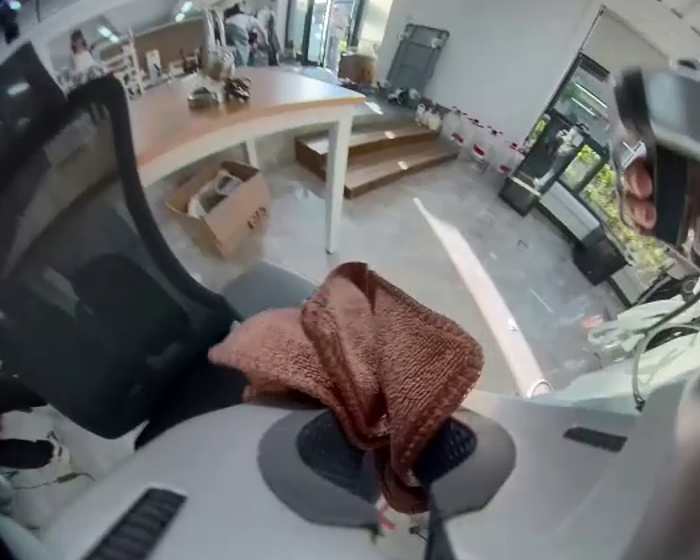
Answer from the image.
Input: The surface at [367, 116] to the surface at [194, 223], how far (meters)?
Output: Straight-line distance, the surface at [367, 116] to the surface at [194, 223]: 1.9 metres.
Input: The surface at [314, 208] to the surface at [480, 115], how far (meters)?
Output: Straight-line distance, the surface at [314, 208] to the surface at [480, 115]: 2.4 metres.
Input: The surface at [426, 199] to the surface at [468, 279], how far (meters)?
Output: Straight-line distance, the surface at [426, 199] to the surface at [468, 279]: 0.8 metres.
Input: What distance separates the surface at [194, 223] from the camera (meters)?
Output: The camera sees the surface at [194, 223] at a depth of 0.9 metres.
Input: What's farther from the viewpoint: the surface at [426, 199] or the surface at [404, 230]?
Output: In this photo, of the surface at [426, 199] and the surface at [404, 230], the more distant one is the surface at [426, 199].
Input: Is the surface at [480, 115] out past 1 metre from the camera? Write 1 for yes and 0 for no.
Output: 1
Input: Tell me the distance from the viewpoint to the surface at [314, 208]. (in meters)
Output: Along the camera's viewing axis, the surface at [314, 208] is 1.3 metres out.
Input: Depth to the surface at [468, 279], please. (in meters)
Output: The camera sees the surface at [468, 279] at a depth of 1.2 metres.
